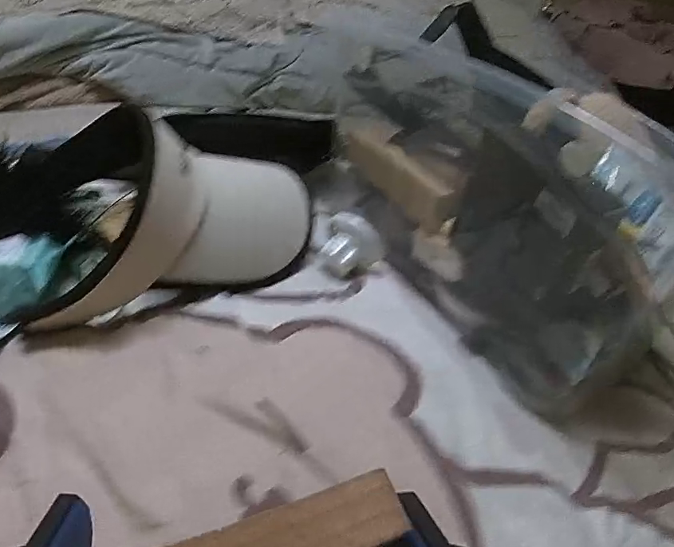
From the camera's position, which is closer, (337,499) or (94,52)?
(337,499)

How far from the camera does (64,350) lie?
0.26 m

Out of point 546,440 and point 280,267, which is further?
point 280,267

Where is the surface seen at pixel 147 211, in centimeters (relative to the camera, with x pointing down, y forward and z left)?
(-4.1, 28.4, 11.3)

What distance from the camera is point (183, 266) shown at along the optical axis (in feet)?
1.04

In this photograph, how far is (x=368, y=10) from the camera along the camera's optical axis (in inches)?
34.72

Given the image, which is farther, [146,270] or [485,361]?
[485,361]

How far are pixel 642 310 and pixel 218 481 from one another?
0.28 m

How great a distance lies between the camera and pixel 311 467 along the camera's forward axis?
0.778ft

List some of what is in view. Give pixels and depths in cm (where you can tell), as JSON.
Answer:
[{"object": "clear storage bin", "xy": [581, 227]}, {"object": "pink patterned bedsheet", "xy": [158, 403], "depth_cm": 24.6}, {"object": "white visor cap", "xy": [230, 219], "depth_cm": 34.1}]

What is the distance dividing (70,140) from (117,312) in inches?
6.70

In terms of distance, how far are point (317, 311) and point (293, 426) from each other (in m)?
0.11

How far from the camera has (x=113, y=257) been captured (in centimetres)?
26.5

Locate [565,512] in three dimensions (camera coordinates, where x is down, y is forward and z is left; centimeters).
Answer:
(13.3, 25.1, -14.7)

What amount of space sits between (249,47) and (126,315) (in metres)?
0.62

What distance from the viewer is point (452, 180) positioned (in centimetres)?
35.6

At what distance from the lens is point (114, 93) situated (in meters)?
0.70

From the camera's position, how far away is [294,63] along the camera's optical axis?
0.79 m
